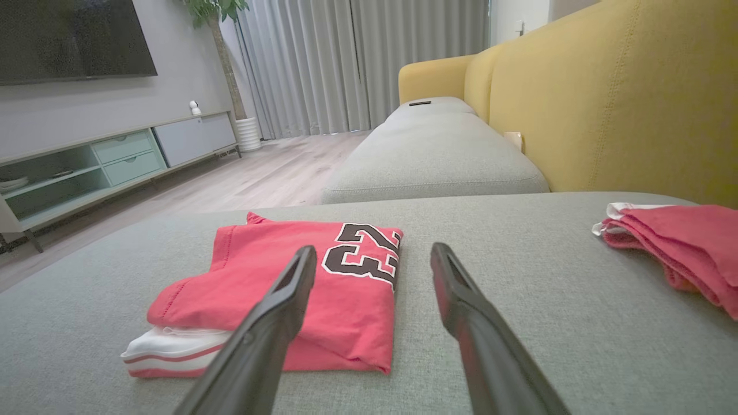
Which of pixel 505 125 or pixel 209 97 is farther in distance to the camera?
pixel 209 97

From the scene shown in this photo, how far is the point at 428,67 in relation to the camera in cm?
259.2

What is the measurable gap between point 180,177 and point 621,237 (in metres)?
3.15

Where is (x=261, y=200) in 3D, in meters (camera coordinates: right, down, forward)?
(-0.665, -0.185, 1.743)

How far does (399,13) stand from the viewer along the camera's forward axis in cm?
316.6

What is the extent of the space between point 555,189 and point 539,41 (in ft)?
1.54

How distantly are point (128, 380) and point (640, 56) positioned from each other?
0.78m

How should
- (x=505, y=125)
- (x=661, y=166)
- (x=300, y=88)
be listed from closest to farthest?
(x=661, y=166) → (x=505, y=125) → (x=300, y=88)

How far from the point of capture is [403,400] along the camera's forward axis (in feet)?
0.60

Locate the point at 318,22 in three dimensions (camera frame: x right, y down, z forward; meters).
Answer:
(-0.608, -2.476, 3.325)

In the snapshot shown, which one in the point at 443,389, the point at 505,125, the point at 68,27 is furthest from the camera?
the point at 68,27

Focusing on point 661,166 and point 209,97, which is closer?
point 661,166

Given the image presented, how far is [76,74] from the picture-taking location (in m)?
1.76

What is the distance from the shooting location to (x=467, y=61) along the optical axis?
96.78 inches

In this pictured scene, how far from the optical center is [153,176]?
211.9 centimetres

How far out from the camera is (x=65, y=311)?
1.026ft

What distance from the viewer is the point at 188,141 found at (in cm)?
242.3

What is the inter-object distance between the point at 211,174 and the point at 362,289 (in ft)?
9.24

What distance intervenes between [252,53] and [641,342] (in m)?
4.48

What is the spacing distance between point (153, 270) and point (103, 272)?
0.300ft

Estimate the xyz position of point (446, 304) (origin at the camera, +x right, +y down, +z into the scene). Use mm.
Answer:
(23, 22, 85)

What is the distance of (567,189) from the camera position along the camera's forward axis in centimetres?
60.6

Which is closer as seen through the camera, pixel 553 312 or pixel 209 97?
pixel 553 312
